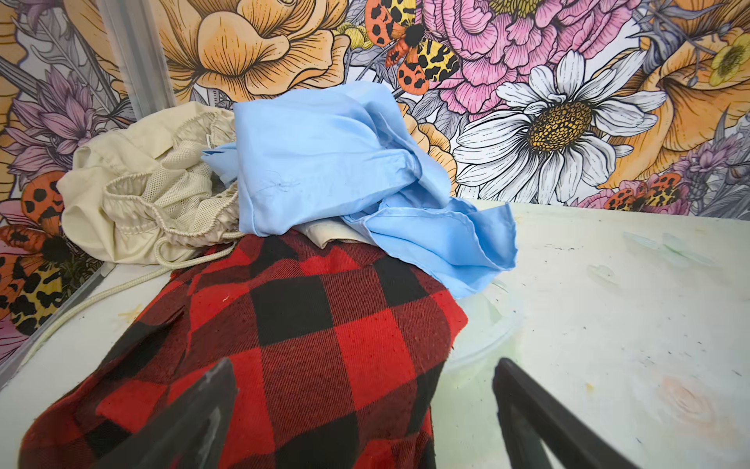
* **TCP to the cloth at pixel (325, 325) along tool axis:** 43 mm
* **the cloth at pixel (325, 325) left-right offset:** left: 22 mm
